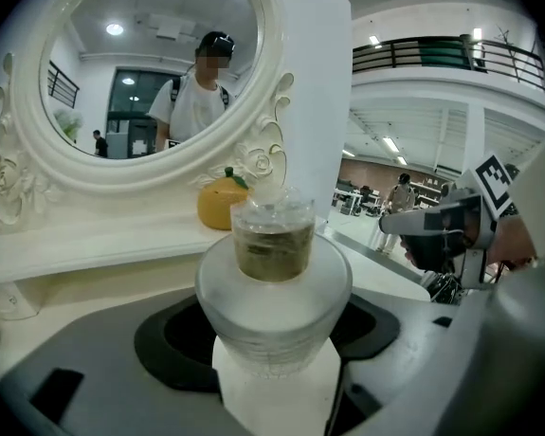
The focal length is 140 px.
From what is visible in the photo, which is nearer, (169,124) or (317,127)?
(169,124)

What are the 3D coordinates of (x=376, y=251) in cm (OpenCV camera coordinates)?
(207.5, 68.0, 246.5)

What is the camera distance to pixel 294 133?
36.8cm

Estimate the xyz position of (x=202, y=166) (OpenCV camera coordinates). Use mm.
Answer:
(-120, -88, 222)

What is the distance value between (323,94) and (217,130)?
0.412 meters

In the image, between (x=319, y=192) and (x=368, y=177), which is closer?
(x=319, y=192)

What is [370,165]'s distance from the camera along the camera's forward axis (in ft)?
15.129

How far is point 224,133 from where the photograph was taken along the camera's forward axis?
0.713 ft

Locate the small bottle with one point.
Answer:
[272,290]

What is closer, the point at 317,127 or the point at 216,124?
the point at 216,124

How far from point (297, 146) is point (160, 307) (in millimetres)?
472

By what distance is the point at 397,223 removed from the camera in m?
0.141

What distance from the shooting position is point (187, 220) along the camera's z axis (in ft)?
0.682

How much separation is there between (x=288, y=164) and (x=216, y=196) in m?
0.277

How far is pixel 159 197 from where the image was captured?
7.83 inches

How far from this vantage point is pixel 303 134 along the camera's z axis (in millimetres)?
390

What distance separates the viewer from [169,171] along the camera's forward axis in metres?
0.189

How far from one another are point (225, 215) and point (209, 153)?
0.389ft
